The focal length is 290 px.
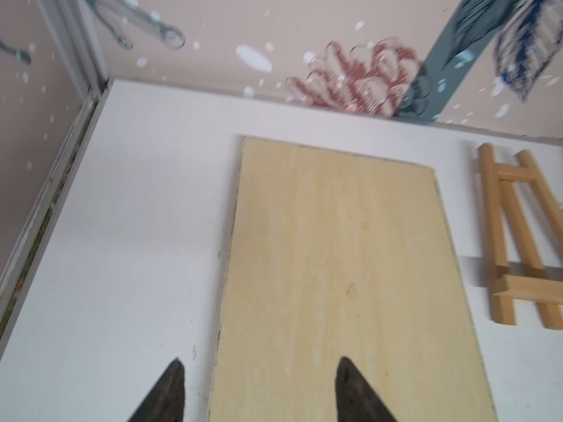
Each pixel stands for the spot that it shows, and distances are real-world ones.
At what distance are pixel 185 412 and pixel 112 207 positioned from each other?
9.42 inches

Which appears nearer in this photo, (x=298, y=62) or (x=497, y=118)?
(x=298, y=62)

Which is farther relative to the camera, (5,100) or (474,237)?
(474,237)

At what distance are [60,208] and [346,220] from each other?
0.368 m

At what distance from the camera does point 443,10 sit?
43.4cm

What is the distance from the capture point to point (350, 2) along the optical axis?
417mm

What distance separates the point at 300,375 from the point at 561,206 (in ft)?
1.735

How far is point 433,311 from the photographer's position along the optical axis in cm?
36.2

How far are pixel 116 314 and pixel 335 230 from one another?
0.899 ft

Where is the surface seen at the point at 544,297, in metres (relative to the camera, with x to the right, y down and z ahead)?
(0.323, 0.099, 0.387)

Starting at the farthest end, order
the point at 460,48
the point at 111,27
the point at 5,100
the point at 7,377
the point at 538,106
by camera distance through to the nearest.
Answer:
1. the point at 538,106
2. the point at 460,48
3. the point at 111,27
4. the point at 5,100
5. the point at 7,377

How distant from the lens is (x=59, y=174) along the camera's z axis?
0.411 metres

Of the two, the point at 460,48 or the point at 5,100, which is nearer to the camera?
the point at 5,100

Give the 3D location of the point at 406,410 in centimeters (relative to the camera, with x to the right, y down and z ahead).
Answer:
(12.4, 18.9, 30.7)

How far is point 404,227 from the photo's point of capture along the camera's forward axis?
1.341 feet

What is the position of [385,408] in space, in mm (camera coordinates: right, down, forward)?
(26, 48, 78)

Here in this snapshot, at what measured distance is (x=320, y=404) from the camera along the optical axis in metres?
0.293

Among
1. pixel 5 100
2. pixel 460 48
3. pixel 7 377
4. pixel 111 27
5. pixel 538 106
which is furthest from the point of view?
pixel 538 106

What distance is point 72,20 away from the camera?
391 mm

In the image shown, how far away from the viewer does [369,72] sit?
0.507 m

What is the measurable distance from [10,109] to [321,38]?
433 mm

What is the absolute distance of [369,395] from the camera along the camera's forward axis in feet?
0.261

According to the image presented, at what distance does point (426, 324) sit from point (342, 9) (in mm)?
410
